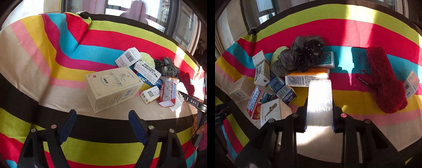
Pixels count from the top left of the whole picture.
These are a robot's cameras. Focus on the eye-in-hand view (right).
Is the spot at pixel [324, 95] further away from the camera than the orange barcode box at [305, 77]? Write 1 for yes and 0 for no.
0
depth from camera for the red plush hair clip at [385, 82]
Approximately 8.8 centimetres.
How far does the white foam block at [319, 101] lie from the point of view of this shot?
It's roughly 9.6 centimetres from the lens.
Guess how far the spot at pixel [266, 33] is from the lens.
Its depth is about 20.7 centimetres.
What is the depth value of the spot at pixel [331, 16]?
I'd say 13.3 centimetres.
